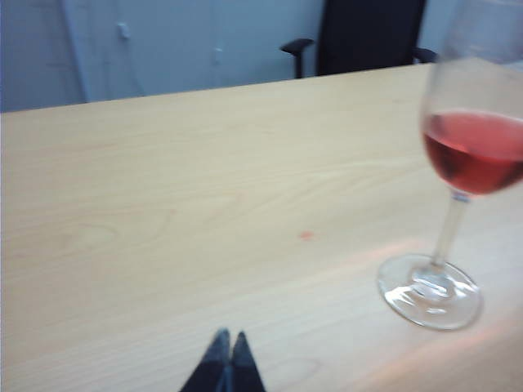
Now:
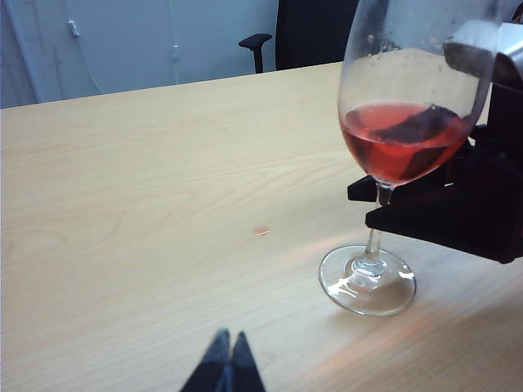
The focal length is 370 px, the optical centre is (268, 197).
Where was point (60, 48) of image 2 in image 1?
[109, 51]
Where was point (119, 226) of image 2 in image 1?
[169, 224]
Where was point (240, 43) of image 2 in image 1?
[281, 48]
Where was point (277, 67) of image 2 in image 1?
[317, 73]
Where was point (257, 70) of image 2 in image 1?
[296, 75]
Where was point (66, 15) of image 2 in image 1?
[118, 16]
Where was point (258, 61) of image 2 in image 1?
[298, 67]
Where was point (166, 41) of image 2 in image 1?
[209, 45]
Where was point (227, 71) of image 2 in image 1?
[267, 75]
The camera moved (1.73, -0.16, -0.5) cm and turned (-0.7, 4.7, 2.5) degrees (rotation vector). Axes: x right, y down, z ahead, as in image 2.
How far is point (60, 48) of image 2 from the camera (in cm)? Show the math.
Match in image 1: (109, 51)
Lens distortion: small
Without the rotation = (109, 51) rotated by (0.7, -4.7, -2.5) degrees = (64, 48)
Shift in x = 64 - 60 = 4 px, too small to triangulate
Depth by eye ≈ 153.6 cm
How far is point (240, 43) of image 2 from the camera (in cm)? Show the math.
Match in image 1: (281, 48)
Lens distortion: small
Without the rotation = (281, 48) rotated by (0.7, -4.7, -2.5) degrees = (244, 43)
Shift in x = 244 - 240 = 4 px, too small to triangulate
Depth by eye ≈ 161.2 cm
